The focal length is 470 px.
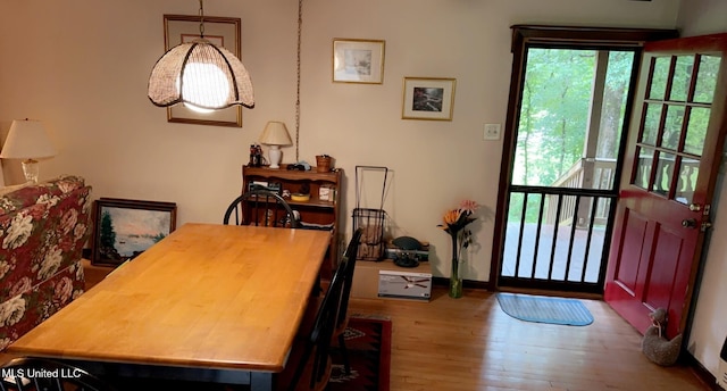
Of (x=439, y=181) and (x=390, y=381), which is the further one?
(x=439, y=181)

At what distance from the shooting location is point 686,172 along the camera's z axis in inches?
108

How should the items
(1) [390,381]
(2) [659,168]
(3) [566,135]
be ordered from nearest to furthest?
(1) [390,381] < (2) [659,168] < (3) [566,135]

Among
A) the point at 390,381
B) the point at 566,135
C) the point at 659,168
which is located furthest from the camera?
the point at 566,135

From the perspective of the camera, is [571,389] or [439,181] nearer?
[571,389]

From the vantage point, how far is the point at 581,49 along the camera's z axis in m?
3.34

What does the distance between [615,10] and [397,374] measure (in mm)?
2785

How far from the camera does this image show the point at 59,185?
264 centimetres

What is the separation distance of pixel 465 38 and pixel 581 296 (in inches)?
84.6

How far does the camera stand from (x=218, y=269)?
6.55ft

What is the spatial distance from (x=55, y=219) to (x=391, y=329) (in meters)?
2.05

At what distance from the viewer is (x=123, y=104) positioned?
11.9 ft

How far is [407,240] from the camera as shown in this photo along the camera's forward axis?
3.48 meters

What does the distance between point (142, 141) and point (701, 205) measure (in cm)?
377

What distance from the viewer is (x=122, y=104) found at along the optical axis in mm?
3639

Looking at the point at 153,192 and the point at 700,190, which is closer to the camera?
the point at 700,190

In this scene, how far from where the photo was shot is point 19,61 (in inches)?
143

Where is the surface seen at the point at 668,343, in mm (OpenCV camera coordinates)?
(1760, 855, 2730)

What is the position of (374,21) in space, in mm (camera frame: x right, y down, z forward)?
(77, -1237, 3357)

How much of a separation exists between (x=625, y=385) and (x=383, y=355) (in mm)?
1323

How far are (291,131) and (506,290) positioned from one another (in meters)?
2.07

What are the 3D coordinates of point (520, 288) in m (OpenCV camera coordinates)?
(1.25, 0.73, 3.75)

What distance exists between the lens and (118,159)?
375 cm
